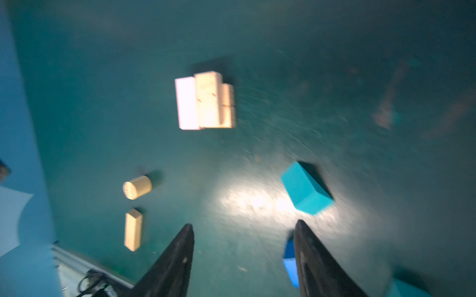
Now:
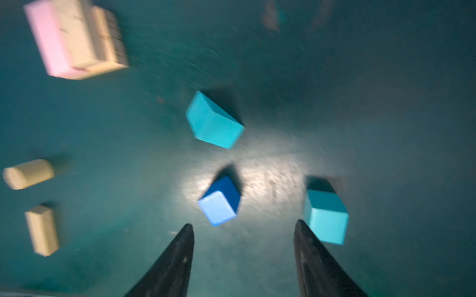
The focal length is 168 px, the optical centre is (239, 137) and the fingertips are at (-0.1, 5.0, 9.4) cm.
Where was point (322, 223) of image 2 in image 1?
out of view
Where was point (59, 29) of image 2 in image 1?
[197, 99]
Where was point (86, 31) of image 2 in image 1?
[217, 103]
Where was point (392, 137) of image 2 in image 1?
out of view
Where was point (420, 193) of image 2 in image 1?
out of view
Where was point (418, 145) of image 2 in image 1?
out of view
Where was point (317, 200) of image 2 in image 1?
[406, 292]
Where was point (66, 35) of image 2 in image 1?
[200, 103]
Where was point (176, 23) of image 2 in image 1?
[286, 103]
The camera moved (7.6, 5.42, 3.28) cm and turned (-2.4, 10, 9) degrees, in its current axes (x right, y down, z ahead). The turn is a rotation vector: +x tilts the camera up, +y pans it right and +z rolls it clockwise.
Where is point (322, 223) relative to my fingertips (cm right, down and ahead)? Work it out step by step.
Same point in image 1: out of view, so can't triangulate
Estimated depth ≈ 14.7 cm
Right of the camera ≈ 7.3 cm
Down from the camera ≈ 7.2 cm
Offset = (right, down, depth) - fingertips = (7.3, 7.2, 14.7) - (-0.1, 5.0, 9.4) = (7.4, 2.2, 5.3) cm
Would the fingertips close on that exact spot? no
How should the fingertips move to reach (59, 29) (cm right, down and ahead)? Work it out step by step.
Same point in image 1: (197, 99)
Lens distortion: small
Corrected for the turn = (197, 99) rotated by (2.4, -10, -9) degrees = (157, 99)
Shift in x = 157 - 59 = 98 px
Pixels from centre = 157 - 239 = -82 px
Depth = (focal length × move right - pixels from centre × move ahead) / shift = (168 × 7.6 - (-82) × 3.28) / 98 = (1276.8 - (-268.96)) / 98 = 1545.76 / 98 = 15.8 cm
Right of the camera ≈ -17.2 cm
Down from the camera ≈ -9.6 cm
Offset = (right, down, depth) - fingertips = (-17.2, -9.6, 15.8) - (-0.1, 5.0, 9.4) = (-17.1, -14.6, 6.4) cm
Would the fingertips close on that exact spot? no
